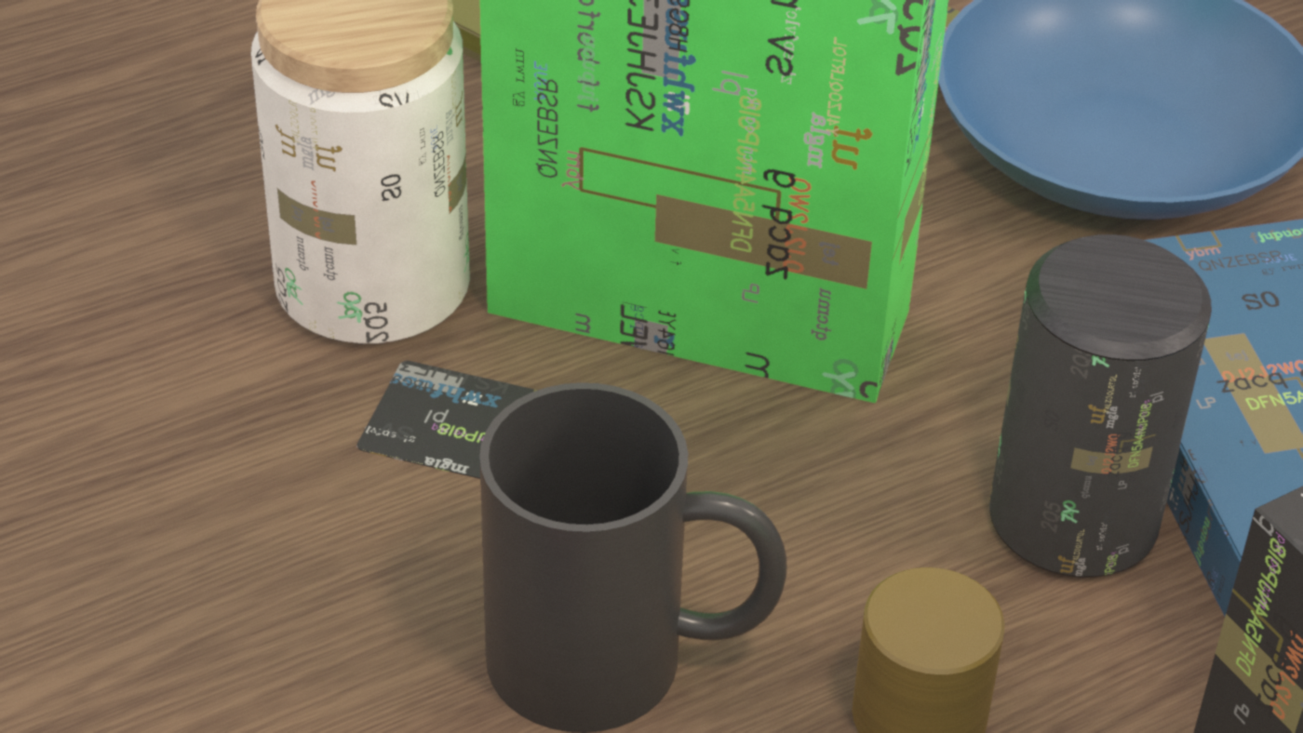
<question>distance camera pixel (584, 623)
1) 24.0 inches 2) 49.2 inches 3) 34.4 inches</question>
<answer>3</answer>
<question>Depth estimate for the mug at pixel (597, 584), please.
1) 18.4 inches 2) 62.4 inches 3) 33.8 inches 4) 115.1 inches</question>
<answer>3</answer>
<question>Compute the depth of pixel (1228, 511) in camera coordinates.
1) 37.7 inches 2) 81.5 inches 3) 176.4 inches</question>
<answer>1</answer>
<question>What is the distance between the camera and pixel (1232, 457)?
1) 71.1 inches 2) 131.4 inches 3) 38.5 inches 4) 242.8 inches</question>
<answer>3</answer>
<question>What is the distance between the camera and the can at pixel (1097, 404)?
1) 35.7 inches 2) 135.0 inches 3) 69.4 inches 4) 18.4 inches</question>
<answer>1</answer>
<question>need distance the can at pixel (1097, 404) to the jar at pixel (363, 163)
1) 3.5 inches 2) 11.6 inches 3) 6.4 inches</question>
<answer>2</answer>
